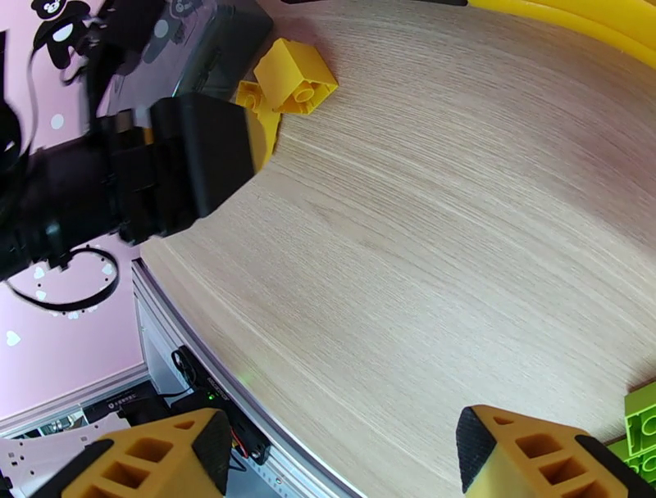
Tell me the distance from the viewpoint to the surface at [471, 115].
15.0 cm

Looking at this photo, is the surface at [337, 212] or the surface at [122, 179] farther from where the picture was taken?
The surface at [337, 212]

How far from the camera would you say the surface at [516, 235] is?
15.2 cm

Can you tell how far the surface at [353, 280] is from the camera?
22.5 cm

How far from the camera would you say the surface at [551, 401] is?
15.2 cm

